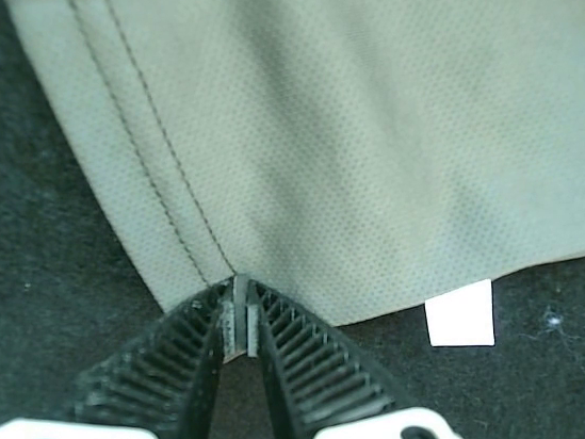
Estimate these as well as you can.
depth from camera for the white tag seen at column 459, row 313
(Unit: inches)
5.7 inches
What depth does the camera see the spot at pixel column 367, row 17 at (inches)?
4.7 inches
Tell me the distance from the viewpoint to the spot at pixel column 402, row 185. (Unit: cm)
13.9 centimeters
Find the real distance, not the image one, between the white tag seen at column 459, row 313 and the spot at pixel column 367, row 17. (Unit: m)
0.087 meters
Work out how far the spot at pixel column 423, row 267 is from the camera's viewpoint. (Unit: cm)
14.4 centimeters
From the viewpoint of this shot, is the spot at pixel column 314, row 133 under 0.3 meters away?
yes
